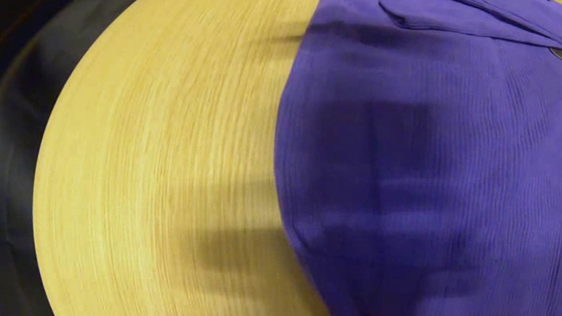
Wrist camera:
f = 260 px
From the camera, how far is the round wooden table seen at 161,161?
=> 6.3 in
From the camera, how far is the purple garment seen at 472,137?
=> 4.5 in
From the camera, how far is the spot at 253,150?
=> 5.8 in
